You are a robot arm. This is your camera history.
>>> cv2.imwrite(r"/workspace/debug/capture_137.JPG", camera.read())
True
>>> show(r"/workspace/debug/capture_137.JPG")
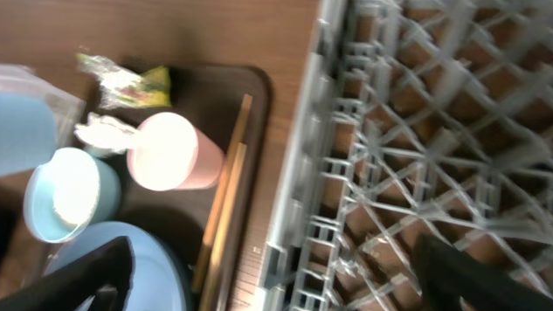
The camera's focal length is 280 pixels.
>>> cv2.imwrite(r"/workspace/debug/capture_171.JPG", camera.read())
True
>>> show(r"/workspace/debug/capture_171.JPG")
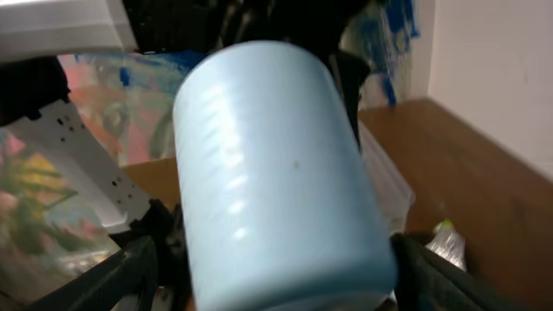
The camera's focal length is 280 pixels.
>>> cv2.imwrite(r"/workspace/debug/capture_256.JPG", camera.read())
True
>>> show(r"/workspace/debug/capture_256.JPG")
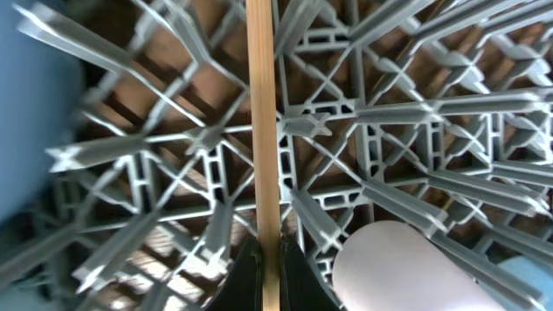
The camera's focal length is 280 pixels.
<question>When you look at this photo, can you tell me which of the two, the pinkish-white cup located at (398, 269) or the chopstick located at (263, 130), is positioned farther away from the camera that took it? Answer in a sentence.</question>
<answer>When the pinkish-white cup located at (398, 269) and the chopstick located at (263, 130) are compared by camera distance, the farther is the pinkish-white cup.</answer>
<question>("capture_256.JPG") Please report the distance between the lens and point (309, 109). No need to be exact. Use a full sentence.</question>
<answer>The distance between the camera and point (309, 109) comes out to 0.20 metres.</answer>
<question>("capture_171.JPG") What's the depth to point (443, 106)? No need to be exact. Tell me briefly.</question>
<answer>From the lens, point (443, 106) is about 0.89 metres away.</answer>
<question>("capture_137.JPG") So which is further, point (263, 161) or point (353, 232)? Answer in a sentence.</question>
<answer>Given point (263, 161) and point (353, 232), the farther one from the lens is point (263, 161).</answer>
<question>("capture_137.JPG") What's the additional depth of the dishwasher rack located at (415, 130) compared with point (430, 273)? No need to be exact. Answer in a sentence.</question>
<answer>Relative to the camera, the dishwasher rack located at (415, 130) is deeper than point (430, 273) by 0.20 metres.</answer>
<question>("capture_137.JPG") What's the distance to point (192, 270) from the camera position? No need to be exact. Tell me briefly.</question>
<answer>From the lens, point (192, 270) is about 0.32 metres away.</answer>
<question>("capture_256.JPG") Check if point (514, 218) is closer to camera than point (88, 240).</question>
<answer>No.</answer>
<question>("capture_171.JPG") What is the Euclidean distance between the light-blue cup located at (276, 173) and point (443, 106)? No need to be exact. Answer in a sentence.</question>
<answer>A straight line from the light-blue cup located at (276, 173) to point (443, 106) would be 0.98 metres long.</answer>
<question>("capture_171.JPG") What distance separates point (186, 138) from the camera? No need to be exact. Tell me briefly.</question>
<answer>The depth of point (186, 138) is 0.09 metres.</answer>
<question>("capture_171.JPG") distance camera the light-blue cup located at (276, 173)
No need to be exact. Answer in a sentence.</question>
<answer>The light-blue cup located at (276, 173) sits 0.08 metres from the camera.</answer>
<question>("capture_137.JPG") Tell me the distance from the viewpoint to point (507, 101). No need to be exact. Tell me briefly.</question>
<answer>The picture puts point (507, 101) at a depth of 0.26 metres.</answer>
